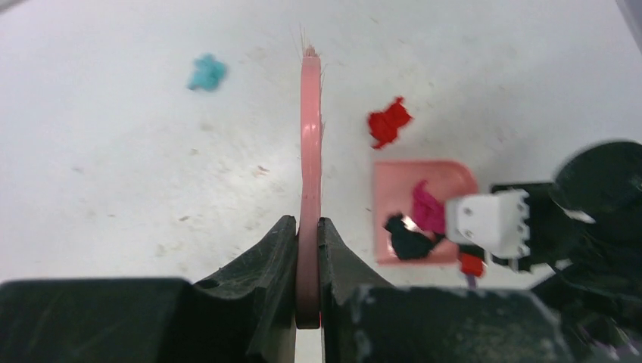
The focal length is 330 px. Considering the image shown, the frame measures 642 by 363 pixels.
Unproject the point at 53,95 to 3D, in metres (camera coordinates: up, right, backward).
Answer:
(0.122, -0.359, -0.437)

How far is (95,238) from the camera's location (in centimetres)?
44.5

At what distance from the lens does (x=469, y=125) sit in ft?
1.562

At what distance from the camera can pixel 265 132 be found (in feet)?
1.499

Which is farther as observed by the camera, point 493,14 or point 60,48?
point 493,14

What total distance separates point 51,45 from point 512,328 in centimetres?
58.9

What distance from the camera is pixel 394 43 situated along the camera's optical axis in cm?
46.6

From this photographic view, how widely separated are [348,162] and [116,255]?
34.6 centimetres

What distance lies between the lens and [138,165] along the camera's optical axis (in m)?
0.446

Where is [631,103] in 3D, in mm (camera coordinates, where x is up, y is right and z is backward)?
(124, 473, -491)

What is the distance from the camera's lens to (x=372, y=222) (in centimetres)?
47.1

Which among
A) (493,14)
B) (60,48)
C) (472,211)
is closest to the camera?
(472,211)

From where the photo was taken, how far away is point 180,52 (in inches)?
17.59

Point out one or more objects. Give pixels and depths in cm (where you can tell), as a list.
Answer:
- red scrap (388, 121): 46.2 cm
- brush (310, 136)

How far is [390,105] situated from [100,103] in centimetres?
40.0

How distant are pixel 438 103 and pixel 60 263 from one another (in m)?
0.573

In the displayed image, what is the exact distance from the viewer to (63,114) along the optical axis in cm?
43.8
